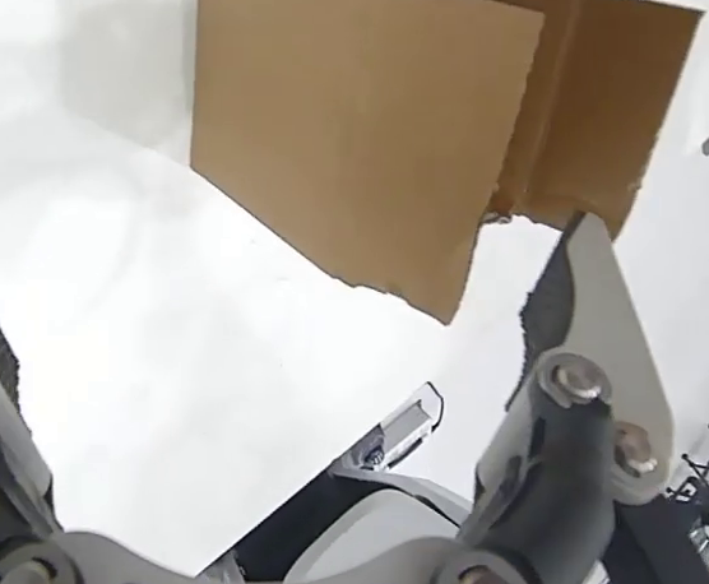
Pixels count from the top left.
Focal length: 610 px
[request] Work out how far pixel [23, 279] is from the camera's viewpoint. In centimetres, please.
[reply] The distance between the lens and pixel [23, 279] is 18.9 cm.
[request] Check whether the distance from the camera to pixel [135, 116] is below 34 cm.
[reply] yep
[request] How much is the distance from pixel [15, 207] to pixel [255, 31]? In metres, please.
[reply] The segment joining pixel [15, 207] and pixel [255, 31] has a length of 0.092 m.
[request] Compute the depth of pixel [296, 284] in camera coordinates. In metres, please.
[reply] Pixel [296, 284] lies at roughly 0.284 m from the camera.
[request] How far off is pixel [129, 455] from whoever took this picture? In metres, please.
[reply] The distance between the lens and pixel [129, 455] is 0.269 m.
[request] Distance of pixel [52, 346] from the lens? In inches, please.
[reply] The distance between the lens and pixel [52, 346] is 8.3 in.
